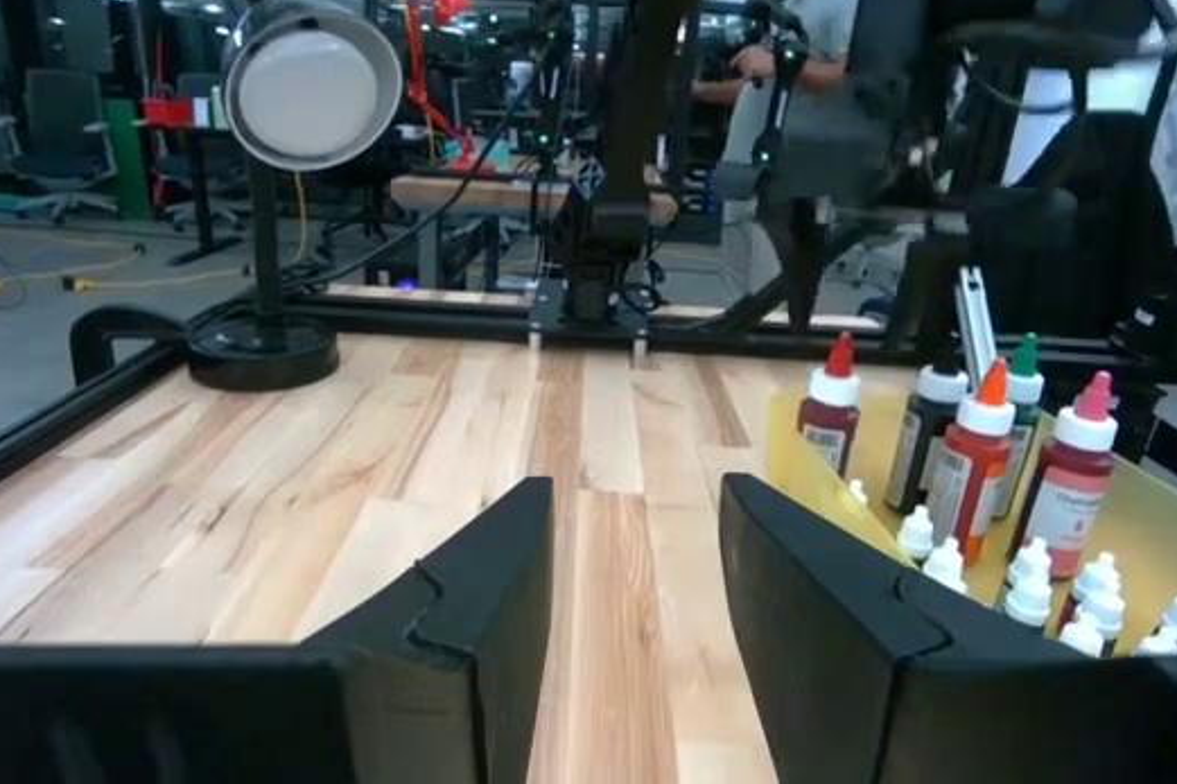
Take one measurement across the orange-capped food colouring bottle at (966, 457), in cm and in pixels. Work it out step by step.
Real size ≈ 3.5 cm
Opposite edges: (943, 451), (1006, 467)
Size in pixels = sqrt((1006 - 943)^2 + (467 - 451)^2) = 65 px
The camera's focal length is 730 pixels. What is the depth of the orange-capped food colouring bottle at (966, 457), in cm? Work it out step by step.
Distance = focal length * real size / size in pixels = 730 * 3.5 / 65 = 39.3 cm
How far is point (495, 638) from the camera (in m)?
0.066
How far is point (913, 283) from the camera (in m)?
0.393
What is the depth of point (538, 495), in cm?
9.9
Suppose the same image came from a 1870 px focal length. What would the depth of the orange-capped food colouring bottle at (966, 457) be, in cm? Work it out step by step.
Distance = focal length * real size / size in pixels = 1870 * 3.5 / 65 = 100.7 cm
